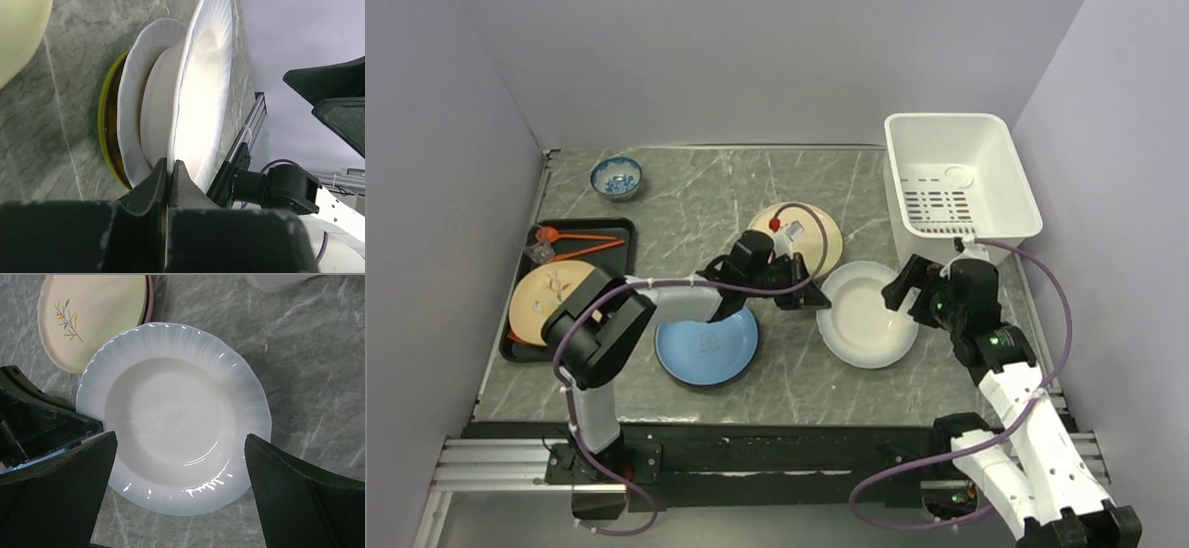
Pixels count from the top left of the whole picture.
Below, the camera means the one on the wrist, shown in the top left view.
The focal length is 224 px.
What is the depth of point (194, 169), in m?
0.253
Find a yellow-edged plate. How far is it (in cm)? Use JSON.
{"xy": [108, 114], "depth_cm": 18.9}
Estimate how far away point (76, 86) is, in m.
0.183
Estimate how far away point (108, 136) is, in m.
0.190
